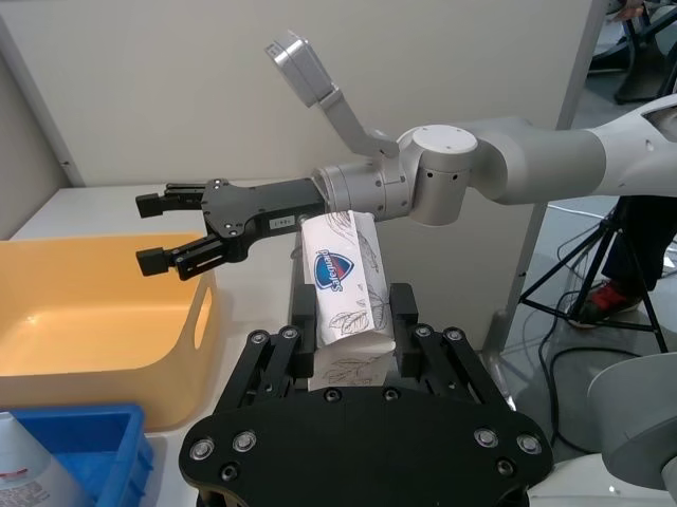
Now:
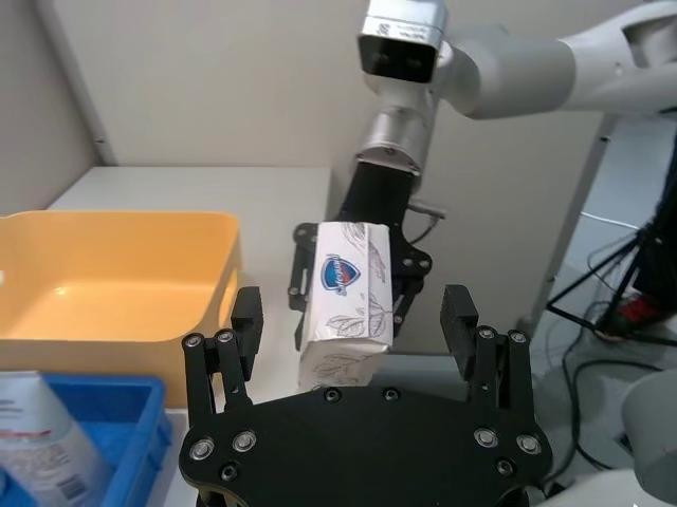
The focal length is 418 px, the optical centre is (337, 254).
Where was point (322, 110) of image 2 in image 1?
[288, 122]
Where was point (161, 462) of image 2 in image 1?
[144, 487]
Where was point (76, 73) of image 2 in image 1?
[36, 96]
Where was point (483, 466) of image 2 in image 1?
on the gripper
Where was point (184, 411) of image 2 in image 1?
[167, 434]
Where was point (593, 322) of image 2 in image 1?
[566, 312]
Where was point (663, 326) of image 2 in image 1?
[634, 311]
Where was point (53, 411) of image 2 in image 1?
[28, 449]
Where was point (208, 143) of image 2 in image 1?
[177, 159]
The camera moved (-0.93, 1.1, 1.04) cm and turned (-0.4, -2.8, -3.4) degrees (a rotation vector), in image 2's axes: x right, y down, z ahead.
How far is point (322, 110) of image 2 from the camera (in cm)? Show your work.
Match in image 1: (288, 122)
Lens distortion: small
Corrected for the turn = (288, 122) rotated by (0.4, 2.8, 3.4) degrees = (316, 117)
Parallax in y = 117 - 110 = 7 px, too small to triangulate
Depth ≈ 81.2 cm
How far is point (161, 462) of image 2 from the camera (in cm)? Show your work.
Match in image 1: (144, 487)
Lens distortion: small
Corrected for the turn = (144, 487) rotated by (0.4, 2.8, 3.4) degrees = (156, 467)
Parallax in x = 156 - 161 = -5 px, too small to triangulate
Depth ≈ 39.0 cm
